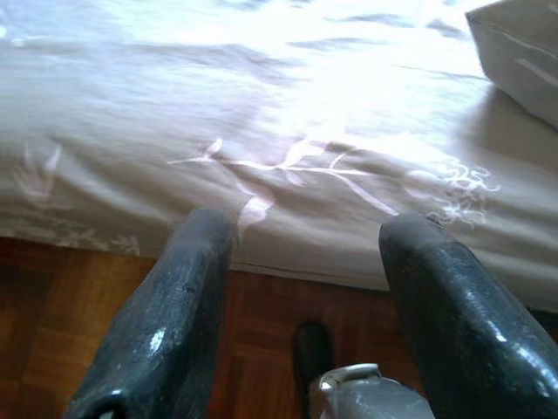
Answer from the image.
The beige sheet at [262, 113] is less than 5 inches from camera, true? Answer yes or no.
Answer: no
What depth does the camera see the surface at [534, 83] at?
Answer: 10.1 inches
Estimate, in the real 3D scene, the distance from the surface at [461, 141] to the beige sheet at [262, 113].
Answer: 6.3 inches
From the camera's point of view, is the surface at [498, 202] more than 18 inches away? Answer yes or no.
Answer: no
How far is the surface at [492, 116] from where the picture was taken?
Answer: 10.9 inches
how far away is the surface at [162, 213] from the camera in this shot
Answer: 11.9 inches
